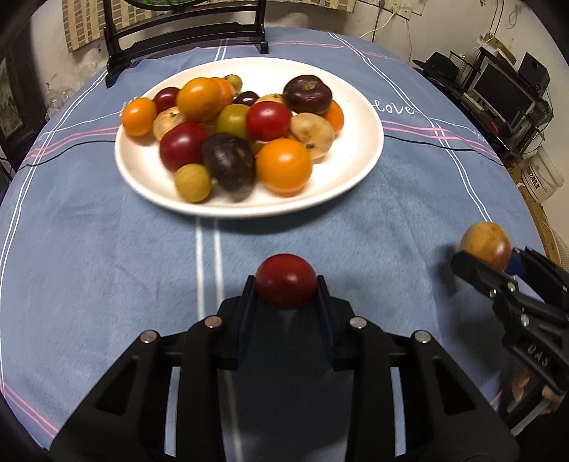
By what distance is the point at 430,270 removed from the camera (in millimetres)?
145

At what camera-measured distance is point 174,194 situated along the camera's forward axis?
0.464 feet

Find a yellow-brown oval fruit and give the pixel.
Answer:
[485, 243]

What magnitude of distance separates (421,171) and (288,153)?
0.533ft

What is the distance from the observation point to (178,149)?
5.12 inches

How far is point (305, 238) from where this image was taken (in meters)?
0.150

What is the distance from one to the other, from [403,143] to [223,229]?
0.222 meters

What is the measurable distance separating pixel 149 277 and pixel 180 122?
0.123m

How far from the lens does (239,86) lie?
0.212 meters

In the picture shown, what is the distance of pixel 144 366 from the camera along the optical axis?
1.96 inches

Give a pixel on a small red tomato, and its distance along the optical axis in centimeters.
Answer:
(286, 279), 10.3 centimeters

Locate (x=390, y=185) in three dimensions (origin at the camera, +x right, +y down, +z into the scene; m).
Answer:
(0.098, -0.037, 0.183)

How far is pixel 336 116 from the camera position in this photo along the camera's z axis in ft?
0.576

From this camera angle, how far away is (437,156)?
0.719 feet

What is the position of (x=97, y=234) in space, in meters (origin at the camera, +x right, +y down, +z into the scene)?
(-0.153, 0.008, 0.130)

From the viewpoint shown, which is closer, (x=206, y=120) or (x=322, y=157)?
(x=206, y=120)

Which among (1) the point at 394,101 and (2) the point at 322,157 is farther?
(1) the point at 394,101

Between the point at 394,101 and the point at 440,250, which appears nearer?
the point at 440,250

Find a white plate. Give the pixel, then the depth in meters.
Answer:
(360, 167), 0.150 meters

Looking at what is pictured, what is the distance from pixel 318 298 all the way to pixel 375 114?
0.183 meters
